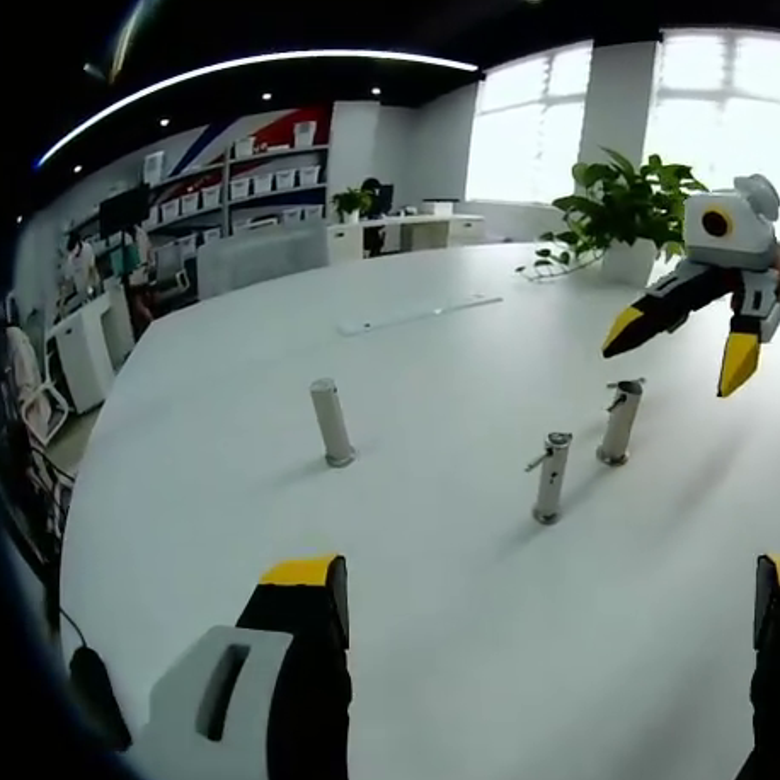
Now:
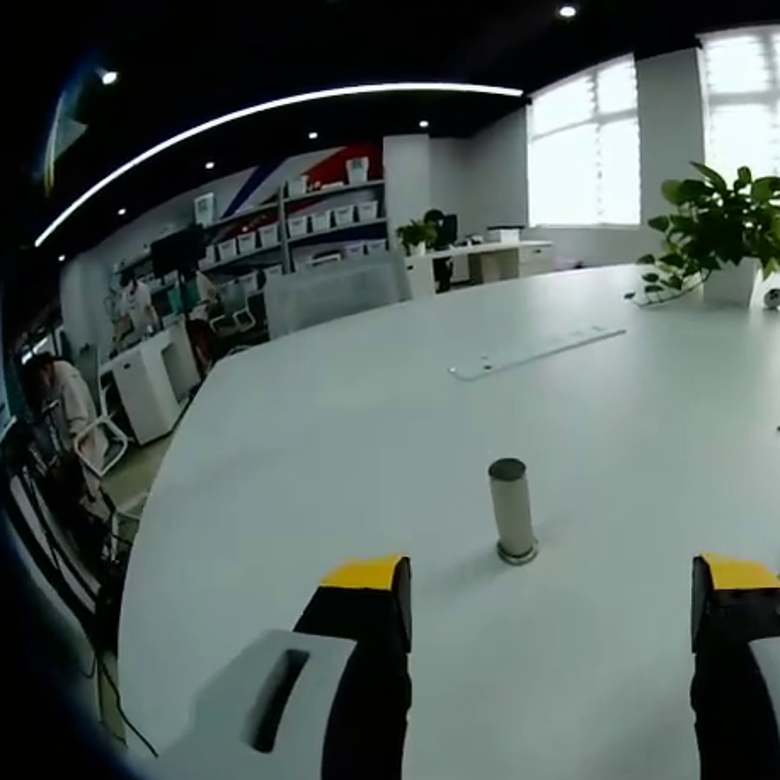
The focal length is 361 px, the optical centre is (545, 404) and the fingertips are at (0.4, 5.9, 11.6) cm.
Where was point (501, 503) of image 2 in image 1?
[320, 413]
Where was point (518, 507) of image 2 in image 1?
[332, 418]
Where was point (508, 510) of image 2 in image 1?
[325, 419]
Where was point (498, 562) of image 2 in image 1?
[323, 466]
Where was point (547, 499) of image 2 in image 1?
[378, 428]
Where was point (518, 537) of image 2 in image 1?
[337, 444]
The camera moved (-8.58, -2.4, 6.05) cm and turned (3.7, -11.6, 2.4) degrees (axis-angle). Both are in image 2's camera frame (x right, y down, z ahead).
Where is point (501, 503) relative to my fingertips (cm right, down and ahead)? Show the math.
Same point in image 1: (320, 413)
Lens distortion: too large to triangulate
Depth by eye ≈ 17.9 cm
Right of the camera ≈ -2.2 cm
Down from the camera ≈ 5.1 cm
Offset = (right, down, depth) - fingertips = (-2.2, 5.1, 17.9) - (0.4, 5.9, 11.6) = (-2.6, -0.8, 6.3) cm
Is that point where the fingertips would close? no
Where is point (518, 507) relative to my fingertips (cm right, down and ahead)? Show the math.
Same point in image 1: (332, 418)
Lens distortion: too large to triangulate
Depth by eye ≈ 18.2 cm
Right of the camera ≈ -1.4 cm
Down from the camera ≈ 5.4 cm
Offset = (right, down, depth) - fingertips = (-1.4, 5.4, 18.2) - (0.4, 5.9, 11.6) = (-1.8, -0.5, 6.6) cm
Is that point where the fingertips would close? no
